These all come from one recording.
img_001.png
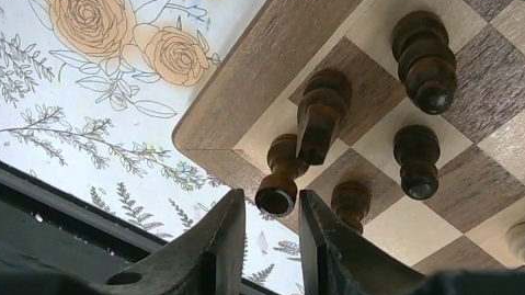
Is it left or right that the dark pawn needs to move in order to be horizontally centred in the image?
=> left
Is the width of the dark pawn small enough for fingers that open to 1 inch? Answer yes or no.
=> yes
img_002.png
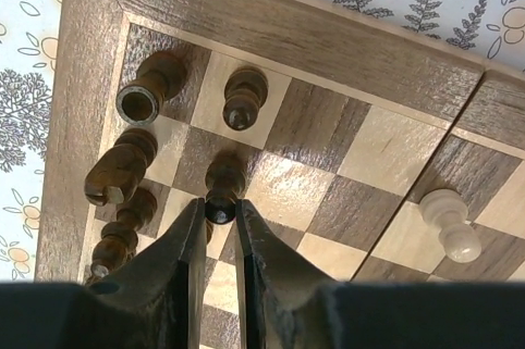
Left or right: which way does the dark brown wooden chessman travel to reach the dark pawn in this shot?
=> right
